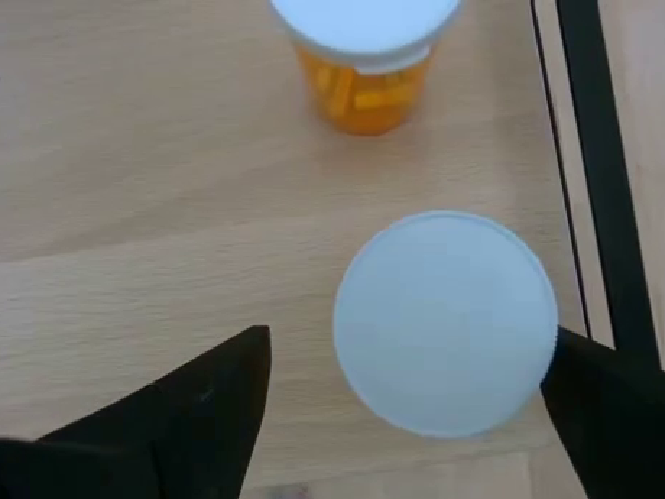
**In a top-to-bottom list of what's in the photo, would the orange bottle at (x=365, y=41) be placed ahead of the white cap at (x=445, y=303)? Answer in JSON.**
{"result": "yes"}

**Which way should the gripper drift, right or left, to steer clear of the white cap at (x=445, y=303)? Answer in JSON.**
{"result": "left"}

